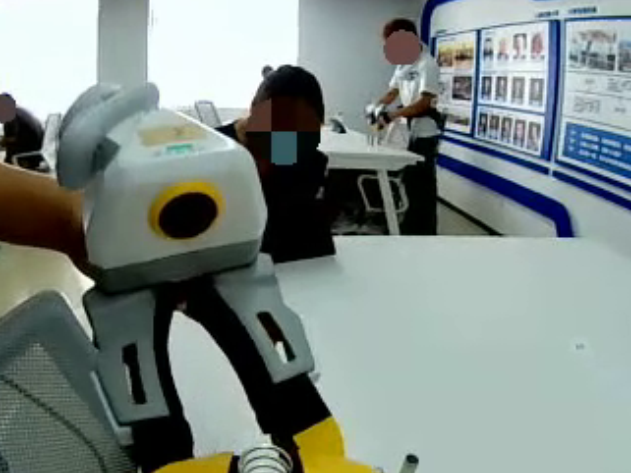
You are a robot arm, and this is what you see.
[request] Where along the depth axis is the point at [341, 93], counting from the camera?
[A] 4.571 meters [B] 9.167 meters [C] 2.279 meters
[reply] [A]
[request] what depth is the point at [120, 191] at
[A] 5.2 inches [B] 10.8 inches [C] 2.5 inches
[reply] [A]
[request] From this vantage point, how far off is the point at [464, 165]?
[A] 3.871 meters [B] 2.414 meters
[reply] [A]
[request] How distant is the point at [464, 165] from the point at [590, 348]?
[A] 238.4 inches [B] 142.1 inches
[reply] [B]
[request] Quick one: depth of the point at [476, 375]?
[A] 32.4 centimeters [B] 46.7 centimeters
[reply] [B]
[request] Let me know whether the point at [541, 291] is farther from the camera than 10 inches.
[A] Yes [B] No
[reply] [A]
